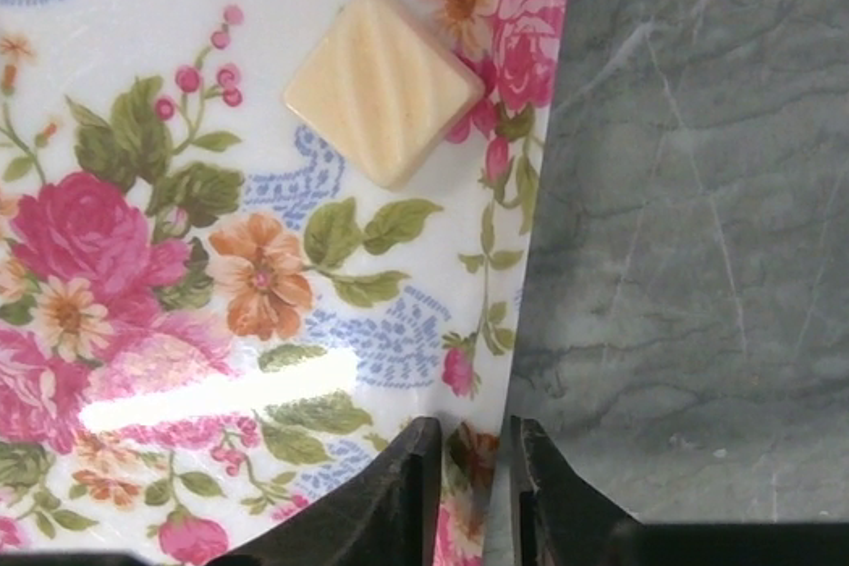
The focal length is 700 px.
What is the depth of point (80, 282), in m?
0.138
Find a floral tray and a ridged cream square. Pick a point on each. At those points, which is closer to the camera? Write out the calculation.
Floral tray: pixel (139, 319), depth ≈ 14.1 cm
Ridged cream square: pixel (382, 89), depth ≈ 11.2 cm
Comparison: 11.2 < 14.1
Closer to the camera: ridged cream square
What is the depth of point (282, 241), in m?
0.136
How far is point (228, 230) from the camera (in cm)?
13.5
